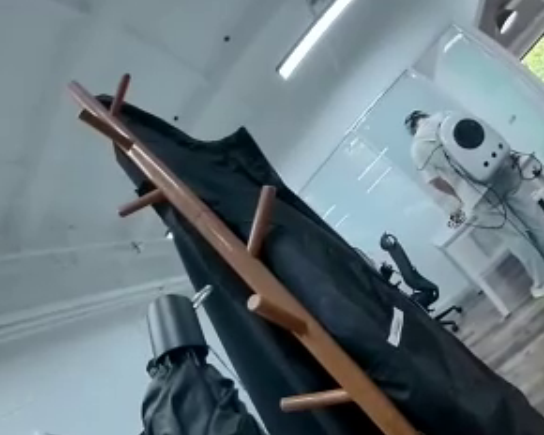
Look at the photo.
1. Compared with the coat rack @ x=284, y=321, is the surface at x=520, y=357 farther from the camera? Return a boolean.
True
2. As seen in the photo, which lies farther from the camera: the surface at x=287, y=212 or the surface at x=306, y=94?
The surface at x=306, y=94
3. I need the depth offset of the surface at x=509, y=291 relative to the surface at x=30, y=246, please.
-2.5 ft
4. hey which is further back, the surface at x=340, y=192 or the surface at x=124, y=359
The surface at x=340, y=192
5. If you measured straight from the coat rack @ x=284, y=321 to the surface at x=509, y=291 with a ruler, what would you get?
9.0 ft
